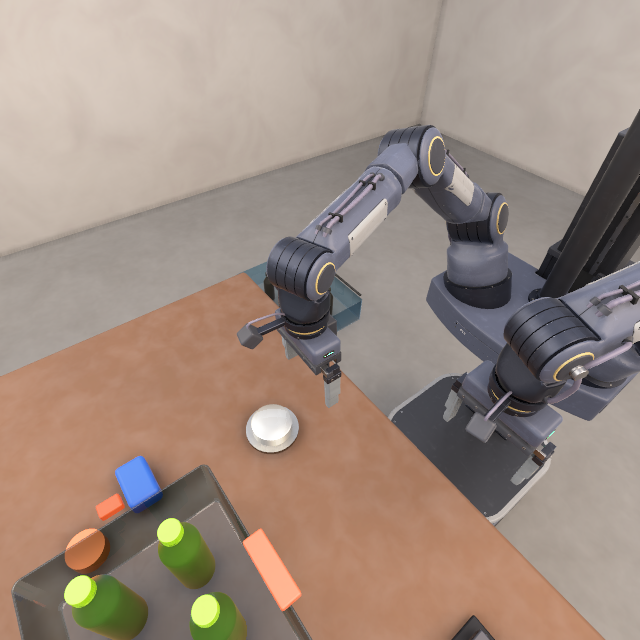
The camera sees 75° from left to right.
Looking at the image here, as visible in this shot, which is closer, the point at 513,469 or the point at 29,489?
the point at 29,489

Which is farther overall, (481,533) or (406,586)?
(481,533)

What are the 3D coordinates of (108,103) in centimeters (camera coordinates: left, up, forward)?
(120.8, 123.7, 236.3)

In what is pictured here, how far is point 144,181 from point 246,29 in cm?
115.2

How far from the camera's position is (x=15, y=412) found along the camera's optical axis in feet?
2.648

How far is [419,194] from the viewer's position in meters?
0.783

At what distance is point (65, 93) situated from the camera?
221.5 centimetres

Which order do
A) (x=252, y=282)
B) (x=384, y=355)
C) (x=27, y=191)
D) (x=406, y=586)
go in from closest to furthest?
1. (x=406, y=586)
2. (x=252, y=282)
3. (x=384, y=355)
4. (x=27, y=191)

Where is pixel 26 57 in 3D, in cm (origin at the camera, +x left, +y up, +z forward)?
(144.6, 129.3, 203.7)

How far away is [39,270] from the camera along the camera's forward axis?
7.899ft

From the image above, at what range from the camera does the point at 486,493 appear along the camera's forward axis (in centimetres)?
131.5

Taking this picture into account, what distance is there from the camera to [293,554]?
2.117 ft

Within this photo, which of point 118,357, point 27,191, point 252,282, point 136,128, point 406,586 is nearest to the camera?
point 406,586

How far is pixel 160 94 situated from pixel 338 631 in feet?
9.228

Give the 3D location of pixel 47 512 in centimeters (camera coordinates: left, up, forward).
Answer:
(44.8, -31.7, 68.0)

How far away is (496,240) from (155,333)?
804 mm

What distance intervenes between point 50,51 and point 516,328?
104.11 inches

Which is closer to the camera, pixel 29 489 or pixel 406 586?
pixel 406 586

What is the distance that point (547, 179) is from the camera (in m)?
3.312

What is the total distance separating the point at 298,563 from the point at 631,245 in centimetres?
91.2

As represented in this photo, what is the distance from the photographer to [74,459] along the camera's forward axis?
2.440 ft

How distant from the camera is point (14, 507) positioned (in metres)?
0.685

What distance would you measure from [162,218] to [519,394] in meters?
2.794
